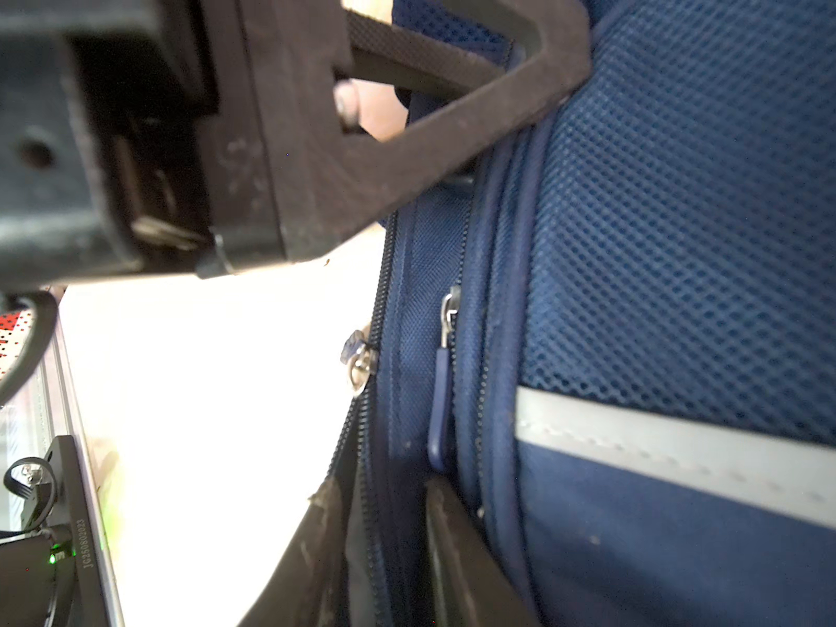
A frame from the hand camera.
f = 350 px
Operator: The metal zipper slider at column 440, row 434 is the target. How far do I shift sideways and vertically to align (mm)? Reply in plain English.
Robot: 16 mm to the right and 24 mm up in the end effector's frame.
